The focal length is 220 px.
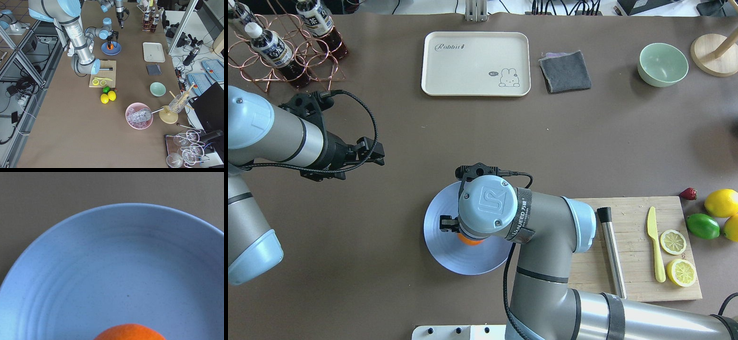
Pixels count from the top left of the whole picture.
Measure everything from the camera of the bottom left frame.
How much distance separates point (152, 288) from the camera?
196 millimetres

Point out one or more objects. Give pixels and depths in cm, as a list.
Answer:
- plate [114,269]: 19.9 cm

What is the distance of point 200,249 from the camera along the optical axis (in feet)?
0.602

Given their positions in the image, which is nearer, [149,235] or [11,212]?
[149,235]

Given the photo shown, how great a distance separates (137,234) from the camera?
18.8 cm

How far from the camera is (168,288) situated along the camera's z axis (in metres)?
0.194

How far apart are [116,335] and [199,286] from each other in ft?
0.292

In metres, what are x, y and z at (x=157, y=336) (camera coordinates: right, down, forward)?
(0.030, 0.053, 0.148)

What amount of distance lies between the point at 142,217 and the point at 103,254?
0.155ft

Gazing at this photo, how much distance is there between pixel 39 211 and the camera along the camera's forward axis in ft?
0.697

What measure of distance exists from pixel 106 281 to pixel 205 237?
0.090 m

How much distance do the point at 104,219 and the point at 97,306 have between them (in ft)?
0.256

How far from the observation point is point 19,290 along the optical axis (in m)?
0.190

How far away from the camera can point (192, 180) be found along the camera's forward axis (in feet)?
0.654

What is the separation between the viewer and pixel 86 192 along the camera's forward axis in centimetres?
20.9

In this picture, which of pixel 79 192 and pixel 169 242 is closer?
pixel 169 242

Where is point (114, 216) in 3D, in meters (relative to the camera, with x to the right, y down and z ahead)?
(0.002, -0.032, 0.179)
